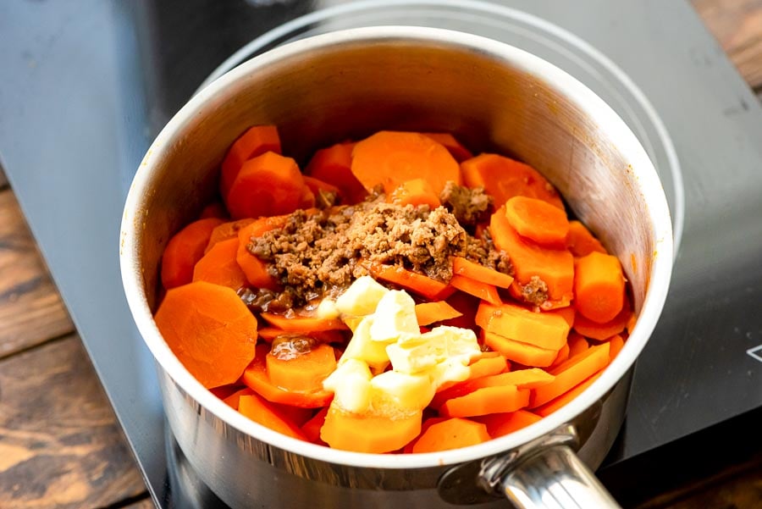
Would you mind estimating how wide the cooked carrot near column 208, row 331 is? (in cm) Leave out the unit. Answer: 3.4
